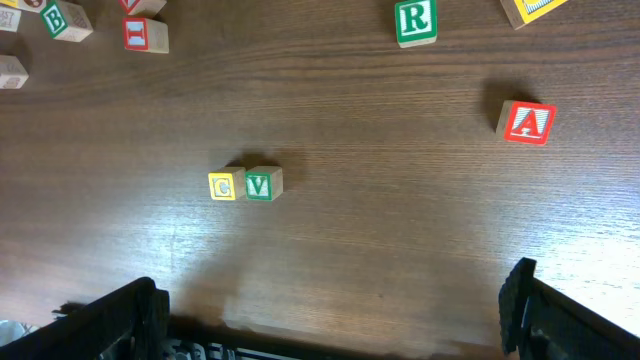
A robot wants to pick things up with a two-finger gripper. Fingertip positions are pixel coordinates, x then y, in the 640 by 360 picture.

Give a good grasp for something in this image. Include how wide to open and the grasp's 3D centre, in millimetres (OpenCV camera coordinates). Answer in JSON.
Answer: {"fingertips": [[250, 157], [286, 202]], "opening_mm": 63, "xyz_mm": [-53, 1, 355]}

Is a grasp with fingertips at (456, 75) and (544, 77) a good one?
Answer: No

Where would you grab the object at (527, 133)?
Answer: [[486, 116], [555, 124]]

